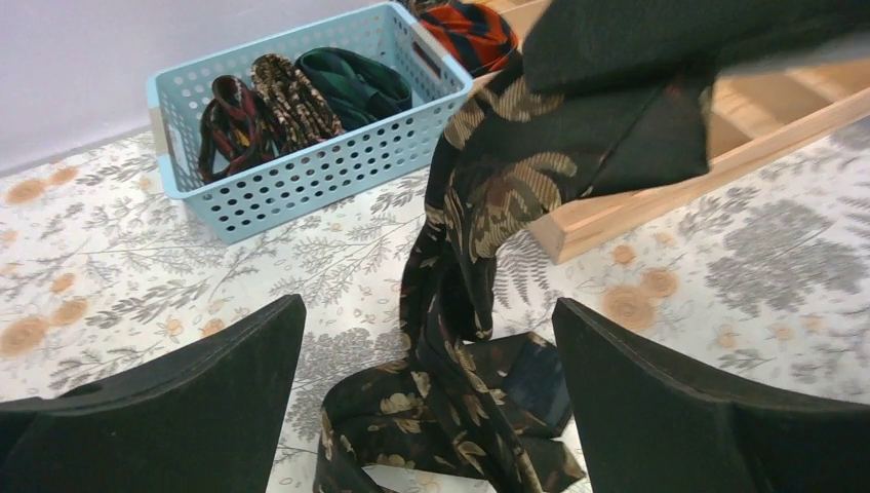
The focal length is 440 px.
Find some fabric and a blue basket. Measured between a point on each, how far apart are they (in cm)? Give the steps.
Fabric: pixel (466, 26), depth ≈ 53.4 cm
Blue basket: pixel (300, 182), depth ≈ 41.3 cm
Gap across the image ≈ 26.6 cm
Depth gap = 53.4 - 41.3 = 12.1 cm
Total distance = √(gap across the image² + depth gap²) = √(26.6² + 12.1²) = 29.2 cm
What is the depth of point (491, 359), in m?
0.348
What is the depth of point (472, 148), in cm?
11.2
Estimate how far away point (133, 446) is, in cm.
6.6
